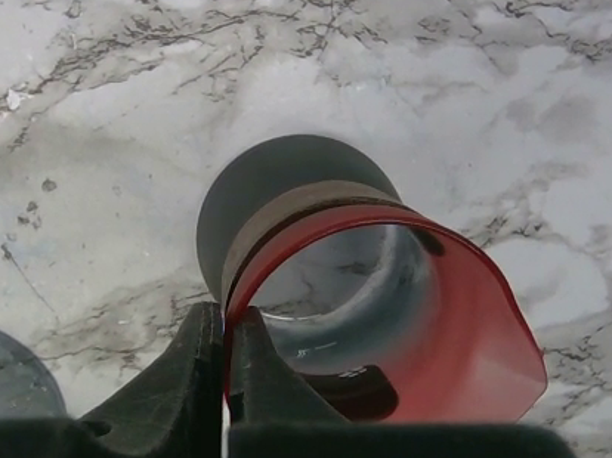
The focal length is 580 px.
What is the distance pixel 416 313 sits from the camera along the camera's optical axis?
18.8 cm

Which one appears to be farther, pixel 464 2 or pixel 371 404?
pixel 464 2

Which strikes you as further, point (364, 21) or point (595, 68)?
point (595, 68)

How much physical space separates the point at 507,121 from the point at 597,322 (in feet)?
0.388

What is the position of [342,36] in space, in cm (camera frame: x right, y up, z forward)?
(1.5, 8.2, 25.1)

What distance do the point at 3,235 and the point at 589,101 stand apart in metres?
0.272

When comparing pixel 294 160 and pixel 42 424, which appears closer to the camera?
pixel 42 424

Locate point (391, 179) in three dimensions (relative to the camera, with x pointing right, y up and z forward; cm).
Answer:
(3.8, 2.2, 27.0)

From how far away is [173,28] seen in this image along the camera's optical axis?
23.7 centimetres

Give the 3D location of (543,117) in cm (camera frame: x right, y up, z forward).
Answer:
(10.9, 5.1, 27.8)

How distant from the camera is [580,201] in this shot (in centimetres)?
29.2

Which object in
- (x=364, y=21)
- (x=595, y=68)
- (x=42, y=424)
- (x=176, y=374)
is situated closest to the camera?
(x=42, y=424)

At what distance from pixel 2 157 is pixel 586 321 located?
29.1cm

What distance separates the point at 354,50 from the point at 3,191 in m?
0.162

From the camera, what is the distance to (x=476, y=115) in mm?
272

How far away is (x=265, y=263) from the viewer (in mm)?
137

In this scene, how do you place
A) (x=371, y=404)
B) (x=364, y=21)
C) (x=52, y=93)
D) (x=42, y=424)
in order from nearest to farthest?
1. (x=42, y=424)
2. (x=371, y=404)
3. (x=52, y=93)
4. (x=364, y=21)

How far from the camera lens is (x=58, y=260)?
0.247 m

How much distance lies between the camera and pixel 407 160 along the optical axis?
0.269m

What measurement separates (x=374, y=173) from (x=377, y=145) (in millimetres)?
13

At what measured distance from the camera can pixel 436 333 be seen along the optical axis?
173 mm

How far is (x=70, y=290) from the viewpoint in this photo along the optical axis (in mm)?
250

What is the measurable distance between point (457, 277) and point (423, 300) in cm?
2.4
